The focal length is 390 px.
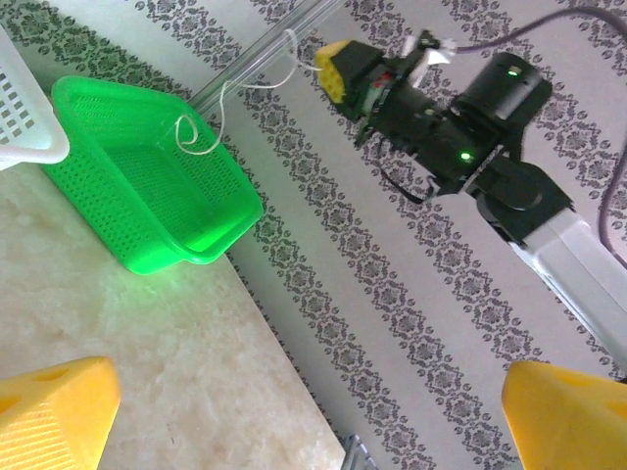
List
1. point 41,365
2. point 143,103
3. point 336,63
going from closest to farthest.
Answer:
point 41,365
point 336,63
point 143,103

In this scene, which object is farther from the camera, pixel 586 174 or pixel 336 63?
pixel 586 174

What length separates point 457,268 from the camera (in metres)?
0.685

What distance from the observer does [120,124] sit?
0.572 meters

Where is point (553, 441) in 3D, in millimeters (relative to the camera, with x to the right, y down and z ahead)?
(50, 41, 77)

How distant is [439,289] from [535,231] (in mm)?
370

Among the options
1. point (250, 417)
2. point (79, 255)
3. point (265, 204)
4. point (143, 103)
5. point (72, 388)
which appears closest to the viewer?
point (72, 388)

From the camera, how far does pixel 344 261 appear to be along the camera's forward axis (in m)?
0.743

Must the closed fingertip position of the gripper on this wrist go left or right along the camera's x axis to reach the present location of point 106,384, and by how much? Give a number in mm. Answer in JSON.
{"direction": "left", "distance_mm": 48}

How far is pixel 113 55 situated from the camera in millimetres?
594

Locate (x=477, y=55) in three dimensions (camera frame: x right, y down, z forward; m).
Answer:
(0.297, -0.318, 0.664)

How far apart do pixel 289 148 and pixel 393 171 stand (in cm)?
21.0

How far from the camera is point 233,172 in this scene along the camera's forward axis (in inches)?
29.31

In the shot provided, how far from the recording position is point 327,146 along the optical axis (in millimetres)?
747

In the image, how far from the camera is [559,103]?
2.069ft

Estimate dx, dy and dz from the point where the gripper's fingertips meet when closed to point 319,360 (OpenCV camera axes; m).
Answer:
(0.025, 0.207, 0.665)

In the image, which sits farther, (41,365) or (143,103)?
(143,103)

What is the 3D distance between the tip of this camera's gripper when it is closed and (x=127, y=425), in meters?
0.343

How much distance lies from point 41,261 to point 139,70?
1.349 feet

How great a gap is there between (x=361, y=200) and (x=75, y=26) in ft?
1.693

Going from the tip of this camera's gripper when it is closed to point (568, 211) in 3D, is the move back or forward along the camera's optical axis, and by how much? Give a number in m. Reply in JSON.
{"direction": "forward", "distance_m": 0.241}

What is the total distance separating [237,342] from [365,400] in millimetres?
304

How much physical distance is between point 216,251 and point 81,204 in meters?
0.163

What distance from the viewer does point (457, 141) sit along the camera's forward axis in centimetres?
36.5

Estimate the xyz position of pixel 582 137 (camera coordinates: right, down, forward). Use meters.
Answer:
(0.450, -0.164, 0.622)

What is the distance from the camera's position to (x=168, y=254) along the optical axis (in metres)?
0.436

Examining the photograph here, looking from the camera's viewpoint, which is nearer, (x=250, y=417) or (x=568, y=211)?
(x=568, y=211)
